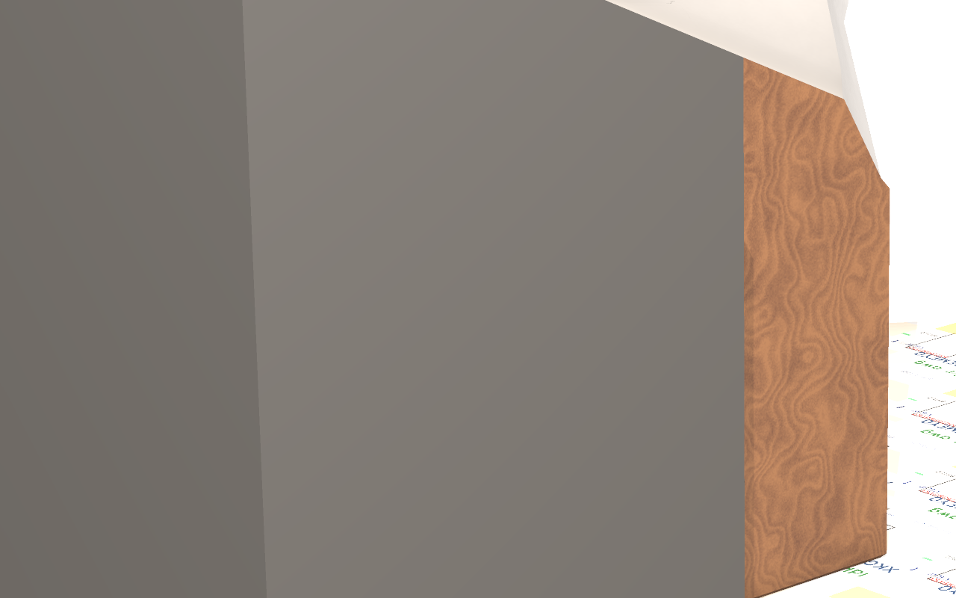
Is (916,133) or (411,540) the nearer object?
(916,133)

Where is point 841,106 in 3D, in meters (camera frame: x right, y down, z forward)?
(0.311, -0.165, 3.001)

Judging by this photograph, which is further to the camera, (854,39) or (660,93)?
(660,93)

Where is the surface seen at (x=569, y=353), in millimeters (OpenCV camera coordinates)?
(61, 36, 2319)

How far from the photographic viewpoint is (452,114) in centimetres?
221.4

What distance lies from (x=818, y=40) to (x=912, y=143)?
0.042 m

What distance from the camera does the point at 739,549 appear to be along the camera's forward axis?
96.87 inches

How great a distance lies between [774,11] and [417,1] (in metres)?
1.630

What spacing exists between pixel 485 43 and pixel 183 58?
0.651ft

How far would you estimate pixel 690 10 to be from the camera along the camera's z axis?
1.857 feet

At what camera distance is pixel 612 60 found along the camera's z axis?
2293 millimetres

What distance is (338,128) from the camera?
215.7 cm

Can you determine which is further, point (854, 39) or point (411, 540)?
point (411, 540)

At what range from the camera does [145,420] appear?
89.09 inches

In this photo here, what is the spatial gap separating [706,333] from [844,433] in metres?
0.711

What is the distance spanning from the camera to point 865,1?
0.515 meters

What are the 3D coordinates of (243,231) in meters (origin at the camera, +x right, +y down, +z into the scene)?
(-0.143, -0.041, 2.135)

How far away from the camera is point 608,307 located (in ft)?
7.657

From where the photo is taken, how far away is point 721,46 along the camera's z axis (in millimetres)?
580
